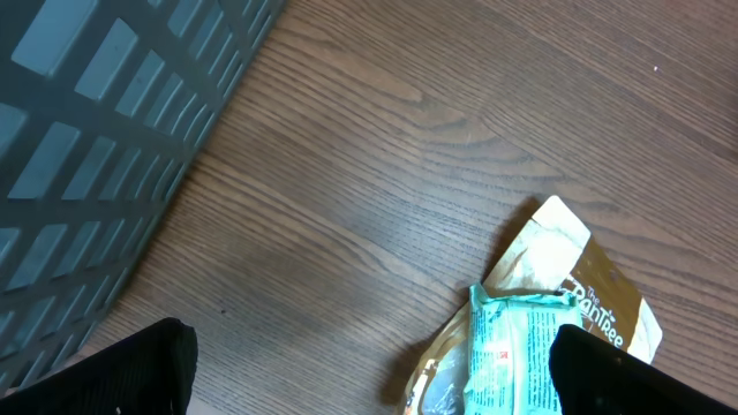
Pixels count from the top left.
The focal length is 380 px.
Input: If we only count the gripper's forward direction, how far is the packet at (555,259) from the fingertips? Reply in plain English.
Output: The along-axis distance from the fingertips to the packet at (555,259) works out to 15 cm.
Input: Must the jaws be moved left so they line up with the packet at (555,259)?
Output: No.
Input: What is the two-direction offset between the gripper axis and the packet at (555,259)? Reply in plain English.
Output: The sideways and vertical offset from the gripper's axis to the packet at (555,259) is 13 cm right and 8 cm down.
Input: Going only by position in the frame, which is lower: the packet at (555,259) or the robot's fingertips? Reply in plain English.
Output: In the frame, the robot's fingertips appear lower than the packet at (555,259).
